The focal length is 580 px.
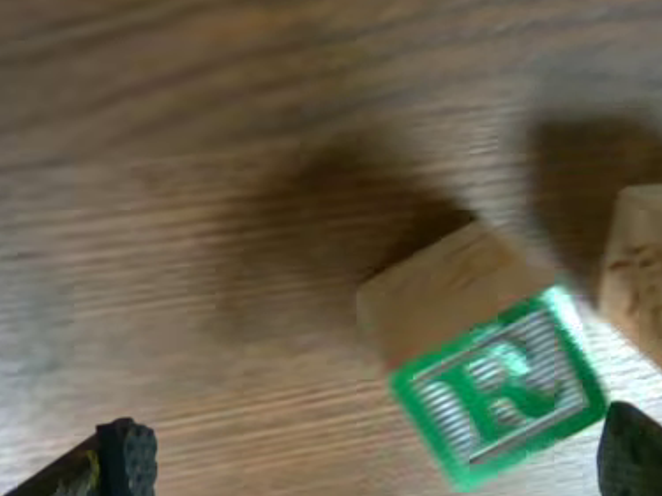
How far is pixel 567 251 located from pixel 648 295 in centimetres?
1.8

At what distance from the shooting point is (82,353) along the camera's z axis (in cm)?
11.4

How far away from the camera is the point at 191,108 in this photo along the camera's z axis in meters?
0.10

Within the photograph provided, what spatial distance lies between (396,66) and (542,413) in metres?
0.06

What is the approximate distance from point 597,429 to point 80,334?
12.0 centimetres

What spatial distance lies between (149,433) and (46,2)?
0.229ft

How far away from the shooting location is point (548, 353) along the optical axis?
88 mm

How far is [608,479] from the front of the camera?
8.6 cm

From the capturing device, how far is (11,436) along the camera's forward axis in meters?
0.12

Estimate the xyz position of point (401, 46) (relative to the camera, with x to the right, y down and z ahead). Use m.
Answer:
(0.012, -0.035, 0.098)

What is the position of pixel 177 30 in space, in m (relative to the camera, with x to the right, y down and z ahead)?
(-0.025, -0.035, 0.093)

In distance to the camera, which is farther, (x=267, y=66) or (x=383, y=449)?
(x=383, y=449)

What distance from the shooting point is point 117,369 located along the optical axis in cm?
11.6

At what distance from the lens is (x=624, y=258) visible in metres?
0.11

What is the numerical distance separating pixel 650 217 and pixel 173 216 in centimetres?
8.9

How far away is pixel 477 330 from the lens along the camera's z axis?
8.6 centimetres

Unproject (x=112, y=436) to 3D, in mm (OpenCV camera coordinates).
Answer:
(-32, 28, 86)

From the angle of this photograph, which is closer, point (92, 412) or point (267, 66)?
point (267, 66)

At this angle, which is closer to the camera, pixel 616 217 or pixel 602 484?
pixel 602 484

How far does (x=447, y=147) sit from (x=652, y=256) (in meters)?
0.04

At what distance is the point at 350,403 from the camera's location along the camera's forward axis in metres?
0.13
